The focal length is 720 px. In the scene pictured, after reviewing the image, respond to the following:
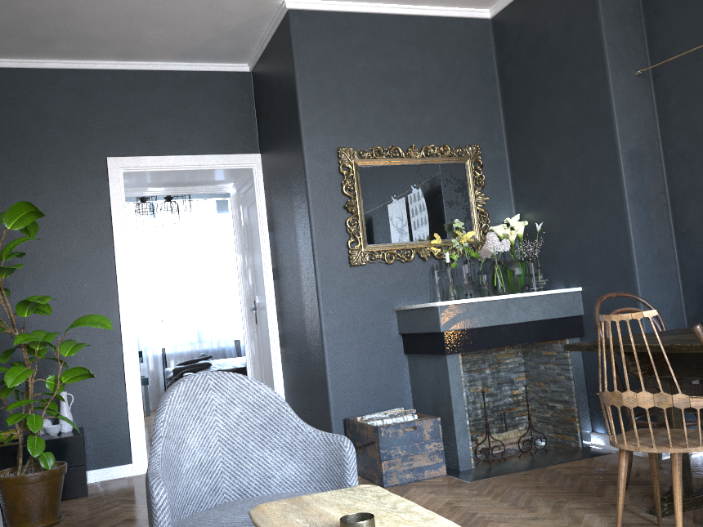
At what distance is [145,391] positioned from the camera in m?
8.96

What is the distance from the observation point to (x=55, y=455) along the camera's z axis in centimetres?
448

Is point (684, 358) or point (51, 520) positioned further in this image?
point (51, 520)

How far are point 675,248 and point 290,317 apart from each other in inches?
100

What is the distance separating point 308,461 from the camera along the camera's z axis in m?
2.31

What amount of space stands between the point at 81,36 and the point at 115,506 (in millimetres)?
3038

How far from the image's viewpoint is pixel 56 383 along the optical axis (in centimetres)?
409

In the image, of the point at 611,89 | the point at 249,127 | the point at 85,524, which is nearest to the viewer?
the point at 85,524

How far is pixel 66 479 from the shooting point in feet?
14.7

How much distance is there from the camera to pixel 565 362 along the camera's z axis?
4.49 m

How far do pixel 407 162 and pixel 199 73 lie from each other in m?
1.90

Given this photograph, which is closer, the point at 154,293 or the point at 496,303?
the point at 496,303

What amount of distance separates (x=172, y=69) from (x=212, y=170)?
32.6 inches

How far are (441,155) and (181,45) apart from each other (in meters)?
2.03

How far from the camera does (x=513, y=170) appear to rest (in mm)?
5053

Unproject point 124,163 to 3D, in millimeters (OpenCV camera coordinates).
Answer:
(-1654, -727, 5282)

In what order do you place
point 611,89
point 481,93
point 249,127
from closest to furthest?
point 611,89 → point 481,93 → point 249,127

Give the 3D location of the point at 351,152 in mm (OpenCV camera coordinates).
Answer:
(-3, -717, 4675)

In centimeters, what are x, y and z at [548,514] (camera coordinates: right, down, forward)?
(85, 109, 314)

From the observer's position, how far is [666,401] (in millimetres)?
2483

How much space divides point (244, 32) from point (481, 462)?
10.8 feet

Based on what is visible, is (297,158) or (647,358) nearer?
(647,358)

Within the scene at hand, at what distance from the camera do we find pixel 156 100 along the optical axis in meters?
5.45
